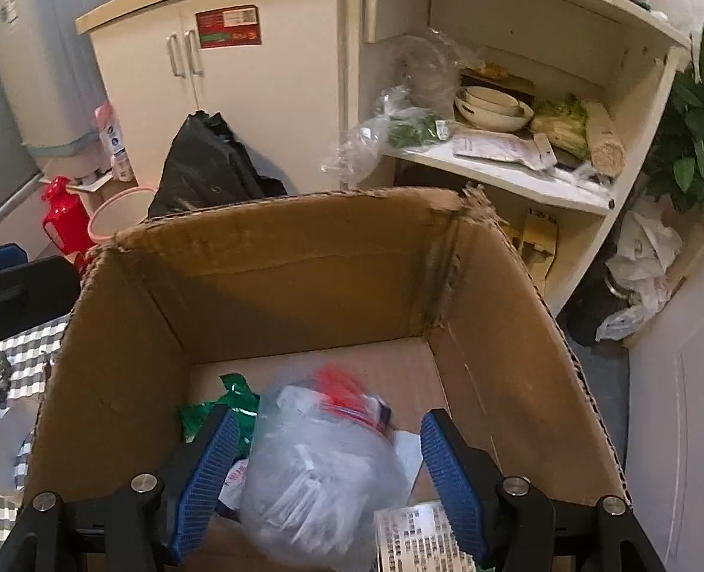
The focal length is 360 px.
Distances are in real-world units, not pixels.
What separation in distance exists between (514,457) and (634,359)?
0.940 m

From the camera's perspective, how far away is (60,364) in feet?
0.414

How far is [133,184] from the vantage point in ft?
3.157

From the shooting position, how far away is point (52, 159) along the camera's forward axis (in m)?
0.837

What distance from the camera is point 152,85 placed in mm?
650

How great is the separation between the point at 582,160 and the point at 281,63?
0.569 metres

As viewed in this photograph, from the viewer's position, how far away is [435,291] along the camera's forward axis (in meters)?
0.257

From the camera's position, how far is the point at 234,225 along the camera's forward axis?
0.640 feet

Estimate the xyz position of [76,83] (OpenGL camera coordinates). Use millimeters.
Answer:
(-742, 592, -677)

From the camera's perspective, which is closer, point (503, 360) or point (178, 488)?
point (178, 488)

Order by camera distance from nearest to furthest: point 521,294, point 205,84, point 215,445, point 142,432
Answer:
point 215,445, point 521,294, point 142,432, point 205,84

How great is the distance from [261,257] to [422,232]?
0.098m

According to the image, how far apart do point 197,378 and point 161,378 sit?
0.176 feet

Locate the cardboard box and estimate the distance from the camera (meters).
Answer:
(282, 288), 0.238 meters

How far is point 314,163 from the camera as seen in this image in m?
0.667

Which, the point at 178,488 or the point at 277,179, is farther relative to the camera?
the point at 277,179

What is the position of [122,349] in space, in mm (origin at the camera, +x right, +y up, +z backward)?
(-135, -35, -182)

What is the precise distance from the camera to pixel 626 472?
0.607 meters
